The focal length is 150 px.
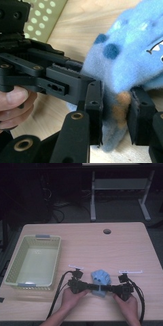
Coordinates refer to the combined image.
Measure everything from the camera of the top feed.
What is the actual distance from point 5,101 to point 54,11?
8.25 inches

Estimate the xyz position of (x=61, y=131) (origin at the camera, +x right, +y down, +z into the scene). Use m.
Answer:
(-0.007, 0.019, 0.058)

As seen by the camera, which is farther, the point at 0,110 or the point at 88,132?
the point at 0,110

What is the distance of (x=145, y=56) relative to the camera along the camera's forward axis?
79 millimetres

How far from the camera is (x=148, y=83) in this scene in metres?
0.082

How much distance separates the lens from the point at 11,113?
17.4 cm

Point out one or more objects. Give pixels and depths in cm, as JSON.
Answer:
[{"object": "glove", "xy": [151, 43], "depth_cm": 8.0}]

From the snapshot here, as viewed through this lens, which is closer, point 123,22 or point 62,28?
point 123,22

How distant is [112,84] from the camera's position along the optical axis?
88 millimetres

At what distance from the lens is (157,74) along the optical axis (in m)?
0.078

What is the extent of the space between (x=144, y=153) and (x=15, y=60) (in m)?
0.121

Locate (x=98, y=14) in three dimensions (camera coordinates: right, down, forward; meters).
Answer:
(0.023, -0.090, 0.198)

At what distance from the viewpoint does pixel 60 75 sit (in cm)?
11.4

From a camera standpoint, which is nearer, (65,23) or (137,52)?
(137,52)

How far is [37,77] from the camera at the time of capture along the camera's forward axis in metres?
0.120

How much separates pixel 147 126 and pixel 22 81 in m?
0.094

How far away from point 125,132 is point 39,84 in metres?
0.074

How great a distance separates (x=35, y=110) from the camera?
0.775 feet
